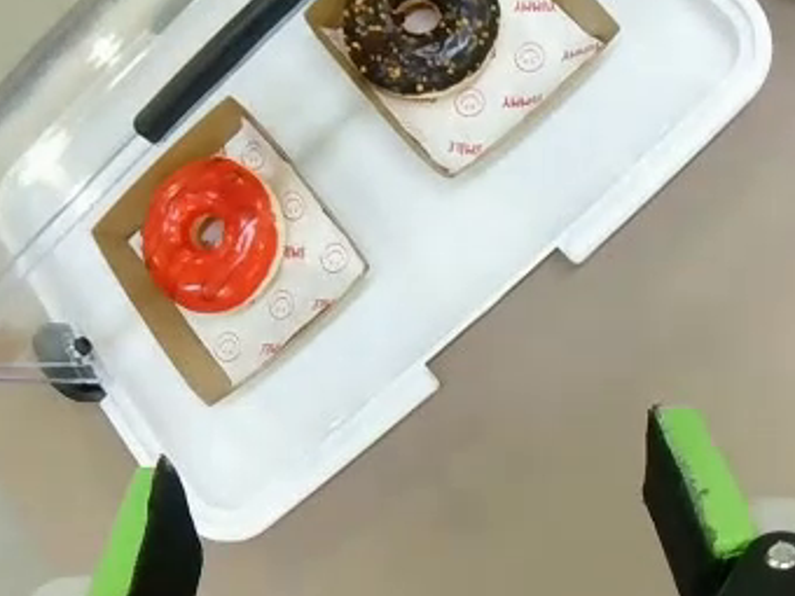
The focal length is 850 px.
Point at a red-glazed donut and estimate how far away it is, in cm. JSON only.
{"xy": [209, 272], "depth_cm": 49.3}
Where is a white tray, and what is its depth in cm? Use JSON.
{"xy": [447, 244], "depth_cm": 47.9}
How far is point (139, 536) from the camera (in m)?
0.112
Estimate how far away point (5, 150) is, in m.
0.376
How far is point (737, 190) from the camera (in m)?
0.443
